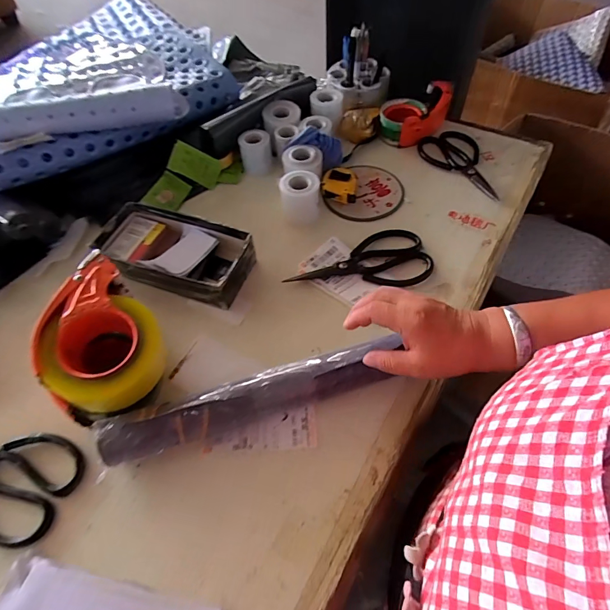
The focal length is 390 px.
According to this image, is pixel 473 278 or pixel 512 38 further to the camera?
pixel 512 38

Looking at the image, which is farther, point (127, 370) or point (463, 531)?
point (127, 370)

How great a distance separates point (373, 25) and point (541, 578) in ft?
3.98

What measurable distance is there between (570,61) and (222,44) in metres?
1.37

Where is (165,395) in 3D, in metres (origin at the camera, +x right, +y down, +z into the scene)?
(-0.172, 0.112, 0.483)

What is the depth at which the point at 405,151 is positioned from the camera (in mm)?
714

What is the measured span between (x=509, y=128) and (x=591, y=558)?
1.29 meters

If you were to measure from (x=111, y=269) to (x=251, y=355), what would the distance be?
0.20 metres

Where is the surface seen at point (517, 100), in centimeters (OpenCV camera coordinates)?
(71.7, -69.2, 132.6)

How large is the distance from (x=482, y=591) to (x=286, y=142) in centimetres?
63.0

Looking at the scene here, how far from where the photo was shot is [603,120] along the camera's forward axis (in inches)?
50.12

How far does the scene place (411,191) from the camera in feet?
2.15

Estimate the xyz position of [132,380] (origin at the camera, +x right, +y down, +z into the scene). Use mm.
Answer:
(-185, 81, 420)

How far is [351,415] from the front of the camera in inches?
17.93

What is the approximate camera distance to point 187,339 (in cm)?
51.9

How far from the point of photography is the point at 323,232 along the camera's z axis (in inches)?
24.33

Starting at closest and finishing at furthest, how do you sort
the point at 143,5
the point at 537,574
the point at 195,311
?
the point at 537,574, the point at 195,311, the point at 143,5

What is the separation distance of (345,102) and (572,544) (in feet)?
2.39

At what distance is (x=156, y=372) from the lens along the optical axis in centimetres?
44.6

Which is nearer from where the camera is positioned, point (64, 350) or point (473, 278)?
point (64, 350)

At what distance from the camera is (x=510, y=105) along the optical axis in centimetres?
134.2

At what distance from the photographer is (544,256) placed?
1202 mm

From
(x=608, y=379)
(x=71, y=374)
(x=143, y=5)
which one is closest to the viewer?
(x=608, y=379)
